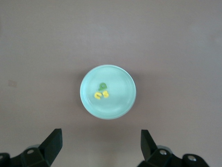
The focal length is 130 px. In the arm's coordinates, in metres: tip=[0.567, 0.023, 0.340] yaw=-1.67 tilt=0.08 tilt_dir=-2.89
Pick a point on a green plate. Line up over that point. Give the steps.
Green plate: pixel (118, 101)
Spot straight below the gripper: (105, 82)
Gap right in the image ~ 0.047 m
Gap up in the image ~ -0.075 m
Image right, in the arm's axes = (cos(yaw), sin(yaw)) = (cos(-1.67), sin(-1.67)) = (-0.099, -0.995)
Image up, in the arm's axes = (-sin(yaw), cos(yaw)) = (0.995, -0.099)
Move = gap right * image right + gap up * image up = 0.047 * (-0.099, -0.995) + (-0.075) * (0.995, -0.099) = (-0.079, -0.039) m
Goal = tip + move = (0.567, 0.023) + (-0.079, -0.039) = (0.488, -0.016) m
Length of the move = sqrt((-0.079)**2 + (-0.039)**2) = 0.088 m
Lined up before the move (within 0.02 m)? 0.088 >= 0.02, so no
